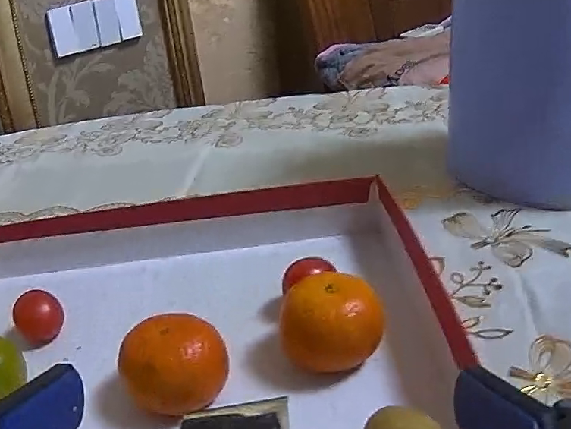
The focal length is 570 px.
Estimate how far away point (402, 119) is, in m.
0.52
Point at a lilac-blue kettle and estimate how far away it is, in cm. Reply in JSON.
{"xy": [556, 80], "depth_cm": 30.7}
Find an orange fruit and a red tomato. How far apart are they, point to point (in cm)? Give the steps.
Orange fruit: pixel (172, 361), depth ≈ 20.9 cm
Red tomato: pixel (38, 313), depth ≈ 26.8 cm
Gap in the image plane ≈ 8.0 cm
Depth gap = 26.8 - 20.9 = 5.9 cm
Straight-line distance = √(gap in the image plane² + depth gap²) = √(8.0² + 5.9²) = 9.9 cm
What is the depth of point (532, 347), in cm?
22.7
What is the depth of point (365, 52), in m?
1.13
